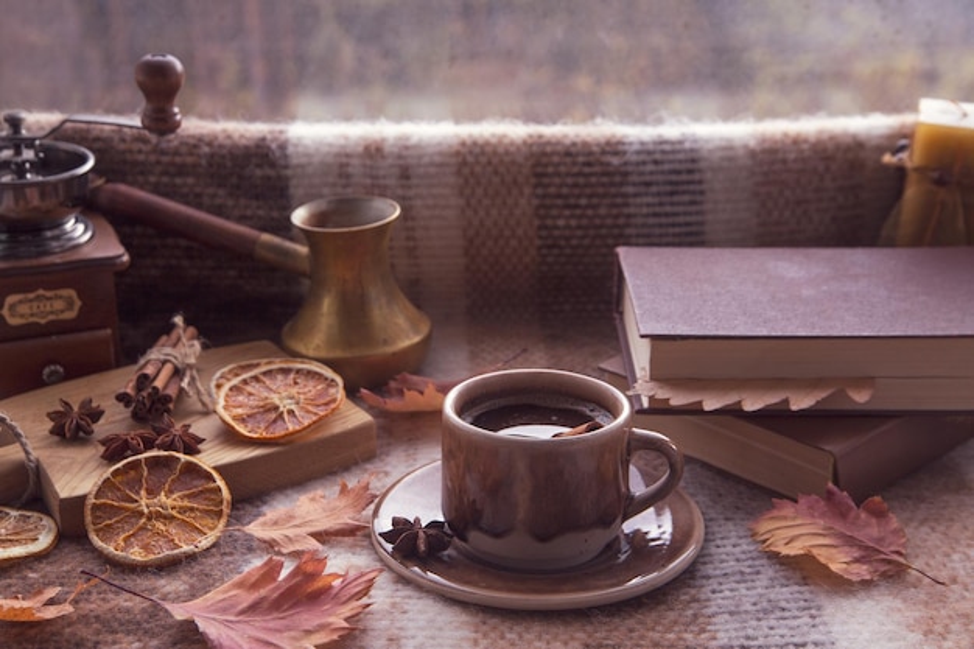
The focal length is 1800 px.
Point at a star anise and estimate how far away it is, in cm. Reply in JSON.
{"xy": [417, 537], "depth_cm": 76.0}
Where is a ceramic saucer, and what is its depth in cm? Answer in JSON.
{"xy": [568, 589], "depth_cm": 73.5}
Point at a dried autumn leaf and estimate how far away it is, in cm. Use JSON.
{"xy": [753, 391], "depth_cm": 81.7}
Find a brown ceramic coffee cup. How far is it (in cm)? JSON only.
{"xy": [543, 469], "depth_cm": 72.9}
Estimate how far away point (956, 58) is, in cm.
109.9
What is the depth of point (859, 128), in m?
1.018
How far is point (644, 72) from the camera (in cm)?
109.1
